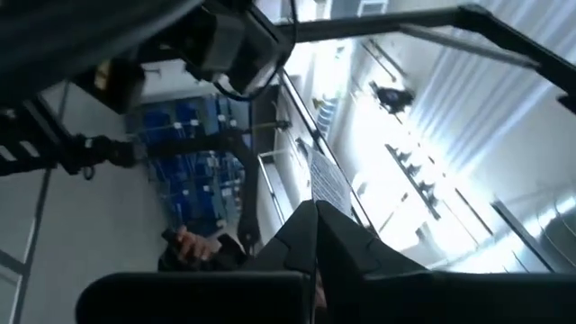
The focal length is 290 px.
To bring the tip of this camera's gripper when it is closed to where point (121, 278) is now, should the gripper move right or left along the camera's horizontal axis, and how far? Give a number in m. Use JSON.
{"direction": "left", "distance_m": 0.030}

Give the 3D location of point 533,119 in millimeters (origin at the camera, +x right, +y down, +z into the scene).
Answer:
(1474, -276, 1745)

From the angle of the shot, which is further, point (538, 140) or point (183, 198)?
point (183, 198)

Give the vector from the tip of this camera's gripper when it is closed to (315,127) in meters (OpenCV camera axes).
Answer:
(0.298, -0.470, 3.413)

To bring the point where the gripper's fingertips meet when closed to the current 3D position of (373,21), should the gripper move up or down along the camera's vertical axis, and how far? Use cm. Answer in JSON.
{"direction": "up", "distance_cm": 34.4}

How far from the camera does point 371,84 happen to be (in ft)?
10.872

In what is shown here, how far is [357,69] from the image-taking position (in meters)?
3.446

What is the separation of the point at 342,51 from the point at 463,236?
2.208m

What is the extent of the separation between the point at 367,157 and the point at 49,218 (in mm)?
3092

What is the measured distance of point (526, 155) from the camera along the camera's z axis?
6.033 ft

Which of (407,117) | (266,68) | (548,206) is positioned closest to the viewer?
(266,68)

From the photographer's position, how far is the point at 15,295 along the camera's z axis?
5.869 ft

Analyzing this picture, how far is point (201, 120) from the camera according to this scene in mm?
4740

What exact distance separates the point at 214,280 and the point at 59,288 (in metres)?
2.885

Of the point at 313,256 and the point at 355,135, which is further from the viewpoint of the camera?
the point at 355,135

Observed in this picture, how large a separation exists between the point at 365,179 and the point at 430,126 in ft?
3.745

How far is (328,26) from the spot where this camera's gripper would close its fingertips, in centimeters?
60.9

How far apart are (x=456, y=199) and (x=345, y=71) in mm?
1797

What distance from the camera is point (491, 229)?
7.281 feet

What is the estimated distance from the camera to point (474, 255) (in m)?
2.046

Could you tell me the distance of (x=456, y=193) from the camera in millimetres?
2503

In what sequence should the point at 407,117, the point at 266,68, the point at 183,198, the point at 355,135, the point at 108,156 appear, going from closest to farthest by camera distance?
the point at 266,68 → the point at 108,156 → the point at 407,117 → the point at 355,135 → the point at 183,198

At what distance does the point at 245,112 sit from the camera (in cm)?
525.0

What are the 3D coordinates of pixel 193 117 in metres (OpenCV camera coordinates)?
(-1.549, -0.758, 4.660)

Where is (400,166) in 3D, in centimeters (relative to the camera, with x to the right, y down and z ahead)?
(91.3, 1.0, 239.1)

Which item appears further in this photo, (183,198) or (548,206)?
(183,198)

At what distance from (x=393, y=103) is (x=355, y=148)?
103.4cm
